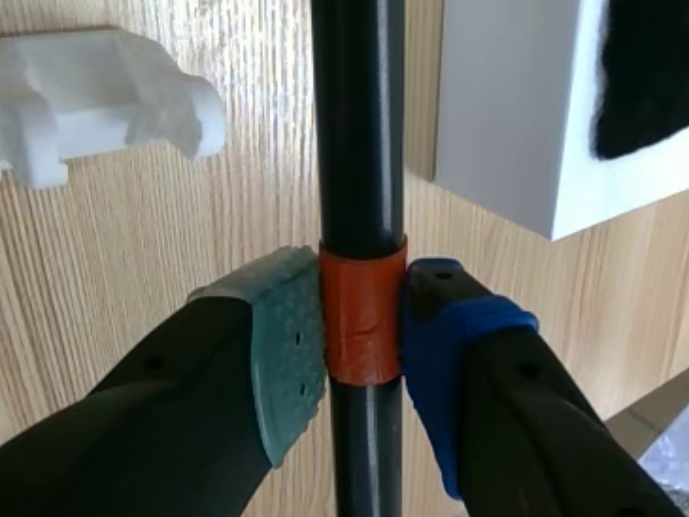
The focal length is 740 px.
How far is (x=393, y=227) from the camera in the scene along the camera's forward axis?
116mm

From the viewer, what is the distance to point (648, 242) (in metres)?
0.504

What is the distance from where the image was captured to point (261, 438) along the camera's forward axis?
4.16 inches

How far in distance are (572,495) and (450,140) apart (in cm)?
29.3

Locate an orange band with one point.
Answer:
(361,317)

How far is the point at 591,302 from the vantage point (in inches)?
19.44

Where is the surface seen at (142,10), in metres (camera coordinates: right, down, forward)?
(-0.068, -0.084, 0.258)

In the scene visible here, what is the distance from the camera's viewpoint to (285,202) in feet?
1.063

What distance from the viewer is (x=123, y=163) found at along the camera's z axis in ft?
0.906

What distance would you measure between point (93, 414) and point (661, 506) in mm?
57

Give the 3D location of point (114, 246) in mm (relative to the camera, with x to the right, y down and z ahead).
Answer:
(-85, -5, 288)

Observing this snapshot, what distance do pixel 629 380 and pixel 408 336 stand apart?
51.7 cm

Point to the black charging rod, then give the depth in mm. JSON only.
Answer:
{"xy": [357, 99], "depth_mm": 105}

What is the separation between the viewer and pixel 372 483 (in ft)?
0.433

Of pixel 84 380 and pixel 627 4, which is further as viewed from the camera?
pixel 84 380

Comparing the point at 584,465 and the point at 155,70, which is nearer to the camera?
the point at 584,465

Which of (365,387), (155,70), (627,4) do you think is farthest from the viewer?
(627,4)

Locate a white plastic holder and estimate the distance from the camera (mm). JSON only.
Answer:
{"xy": [25, 116], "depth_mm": 202}

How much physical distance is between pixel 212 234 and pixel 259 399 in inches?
8.32

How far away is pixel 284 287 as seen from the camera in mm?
110
